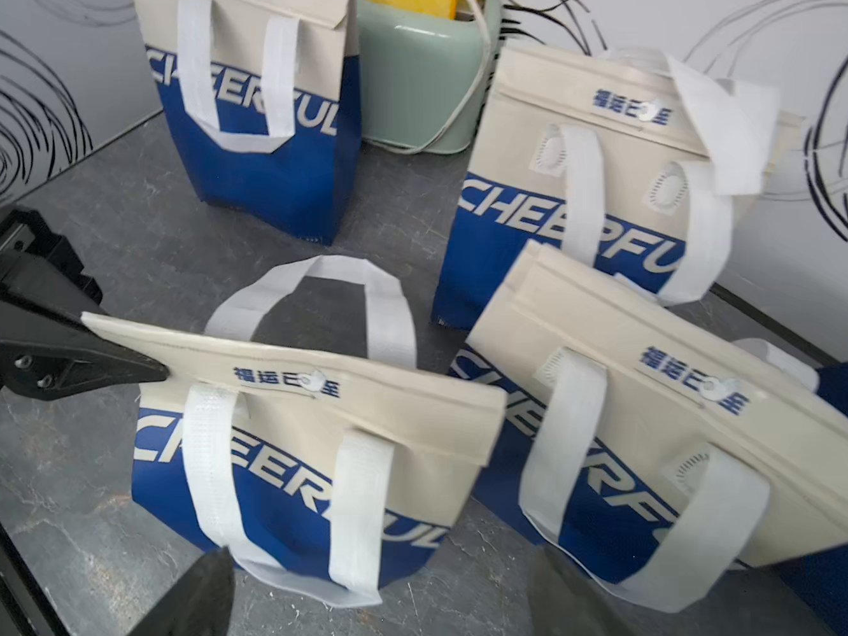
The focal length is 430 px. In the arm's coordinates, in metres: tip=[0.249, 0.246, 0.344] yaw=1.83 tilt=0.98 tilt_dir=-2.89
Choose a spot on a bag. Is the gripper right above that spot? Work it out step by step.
Bag: pixel (310, 460)
Where the gripper would land: (380, 576)
Gap right in the picture ≈ -0.034 m
Gap up in the picture ≈ 0.045 m
Picture right, in the arm's axes = (cos(yaw), sin(yaw)) = (cos(1.83), sin(1.83)) = (-0.256, 0.967)
Picture up, in the arm's axes = (-sin(yaw), cos(yaw)) = (-0.967, -0.256)
Move = gap right · picture right + gap up · picture up = -0.034 · (-0.256, 0.967) + 0.045 · (-0.967, -0.256) = (-0.035, -0.044) m
Goal = tip + move = (0.249, 0.246) + (-0.035, -0.044) = (0.214, 0.202) m
Distance to move = √((-0.035)² + (-0.044)²) = 0.056 m
Lined up (within 0.02 m)? 0.056 ≥ 0.02, so no
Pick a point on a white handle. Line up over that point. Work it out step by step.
White handle: pixel (191, 4)
Where the gripper would land: (380, 576)
Gap right in the picture ≈ -0.158 m
Gap up in the picture ≈ 0.385 m
Picture right, in the arm's axes = (cos(yaw), sin(yaw)) = (cos(1.83), sin(1.83)) = (-0.256, 0.967)
Picture up, in the arm's axes = (-sin(yaw), cos(yaw)) = (-0.967, -0.256)
Move = gap right · picture right + gap up · picture up = -0.158 · (-0.256, 0.967) + 0.385 · (-0.967, -0.256) = (-0.332, -0.251) m
Goal = tip + move = (0.249, 0.246) + (-0.332, -0.251) = (-0.083, -0.005) m
Distance to move = √((-0.332)² + (-0.251)²) = 0.416 m
Lined up before moving (within 0.02 m)? 0.416 ≥ 0.02, so no
